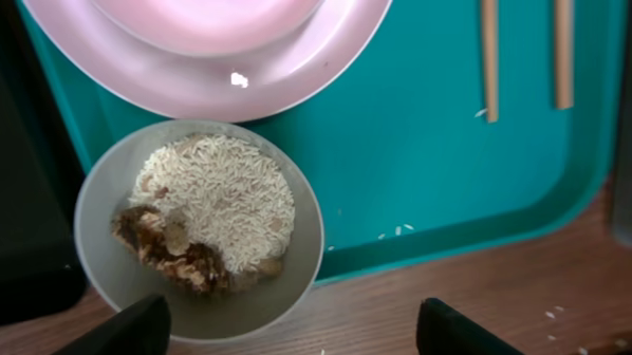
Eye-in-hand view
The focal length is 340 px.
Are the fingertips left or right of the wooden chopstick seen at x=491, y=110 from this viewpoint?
Left
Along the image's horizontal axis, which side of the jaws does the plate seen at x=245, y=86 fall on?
Left
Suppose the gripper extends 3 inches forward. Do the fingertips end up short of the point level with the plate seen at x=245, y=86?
Yes
